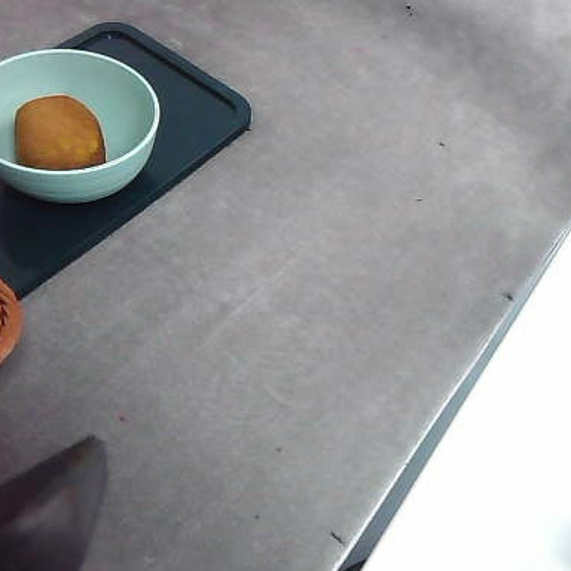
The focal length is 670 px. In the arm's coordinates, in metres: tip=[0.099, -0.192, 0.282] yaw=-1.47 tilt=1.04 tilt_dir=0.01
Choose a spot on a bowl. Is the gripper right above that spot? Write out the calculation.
Bowl: at (3, 174)
Spot straight below the gripper: below the image
Error right in the image ≈ -0.193 m
Error up in the image ≈ 0.270 m
Image right, in the arm's axes = (cos(yaw), sin(yaw)) = (cos(-1.47), sin(-1.47)) = (0.101, -0.995)
Image up, in the arm's axes = (-sin(yaw), cos(yaw)) = (0.995, 0.101)
Move = error right × image right + error up × image up = -0.193 × (0.101, -0.995) + 0.270 × (0.995, 0.101) = (0.249, 0.219) m
Target = tip + move = (0.099, -0.192) + (0.249, 0.219) = (0.348, 0.027) m
Length of the move = √(0.249² + 0.219²) = 0.332 m
Lined up (within 0.02 m)? 0.332 ≥ 0.02, so no
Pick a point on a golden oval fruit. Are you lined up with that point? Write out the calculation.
Golden oval fruit: at (61, 131)
Spot straight below the gripper: below the image
Error right in the image ≈ -0.166 m
Error up in the image ≈ 0.306 m
Image right, in the arm's axes = (cos(yaw), sin(yaw)) = (cos(-1.47), sin(-1.47)) = (0.101, -0.995)
Image up, in the arm's axes = (-sin(yaw), cos(yaw)) = (0.995, 0.101)
Move = error right × image right + error up × image up = -0.166 × (0.101, -0.995) + 0.306 × (0.995, 0.101) = (0.288, 0.196) m
Target = tip + move = (0.099, -0.192) + (0.288, 0.196) = (0.387, 0.004) m
Length of the move = √(0.288² + 0.196²) = 0.348 m
Lined up (within 0.02 m)? 0.348 ≥ 0.02, so no
